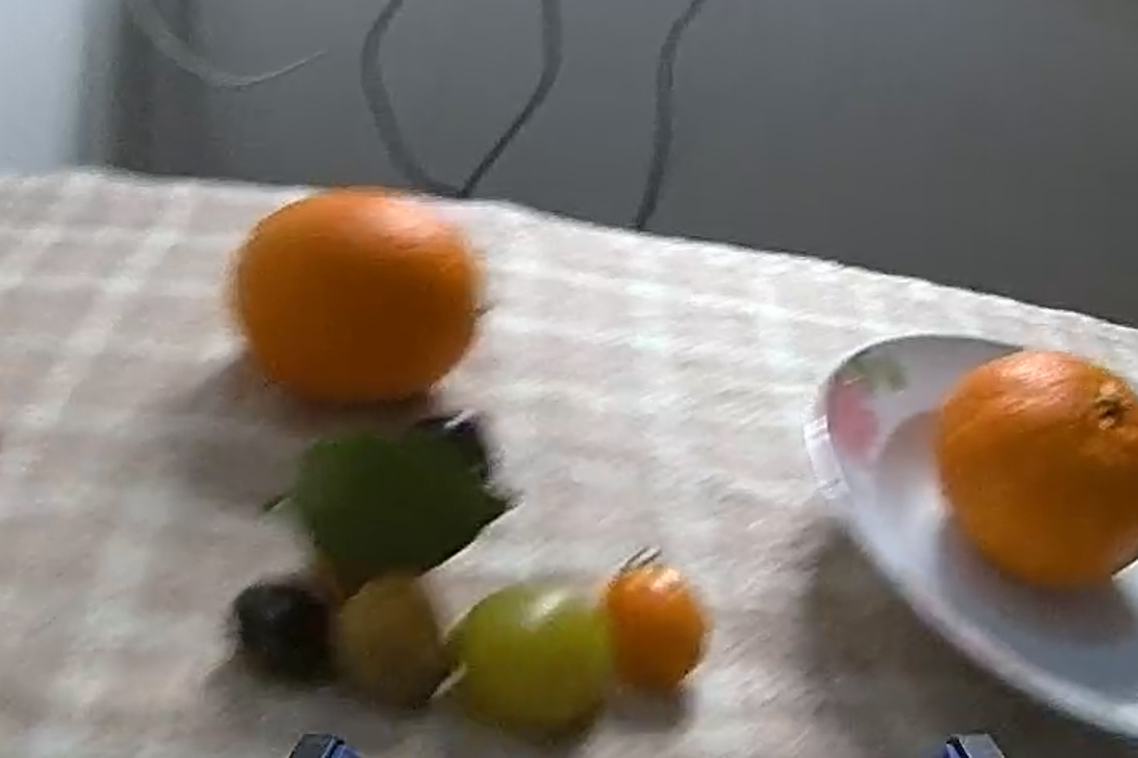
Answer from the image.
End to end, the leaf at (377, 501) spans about 48 mm.
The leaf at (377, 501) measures 31 mm across.
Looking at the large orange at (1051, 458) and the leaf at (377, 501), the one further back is the large orange.
